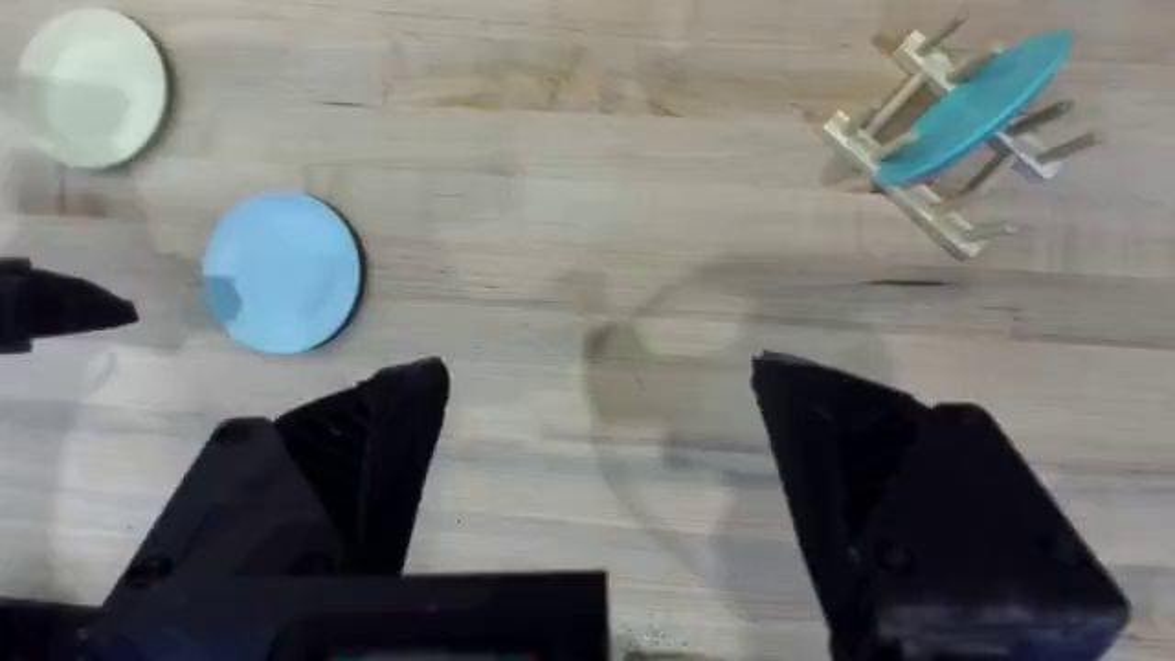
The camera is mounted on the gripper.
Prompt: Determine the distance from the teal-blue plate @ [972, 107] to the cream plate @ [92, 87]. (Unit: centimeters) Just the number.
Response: 58.4

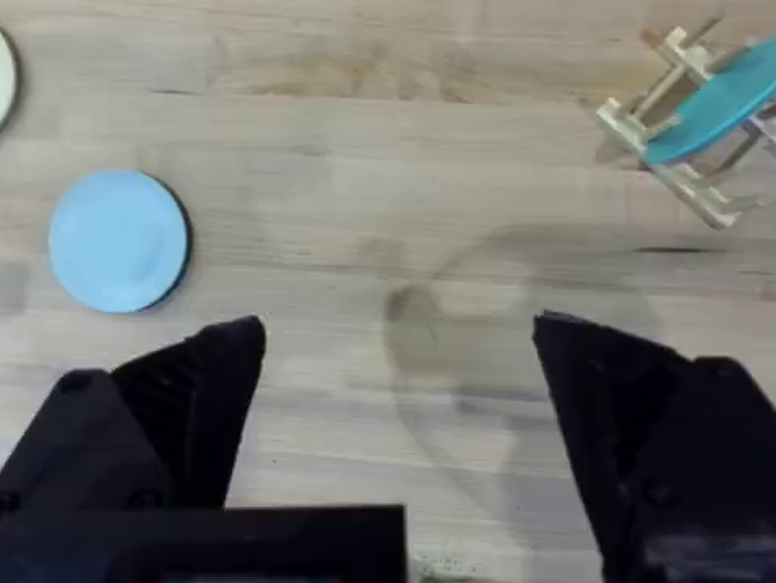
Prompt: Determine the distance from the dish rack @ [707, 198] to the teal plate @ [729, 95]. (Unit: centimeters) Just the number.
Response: 8.7

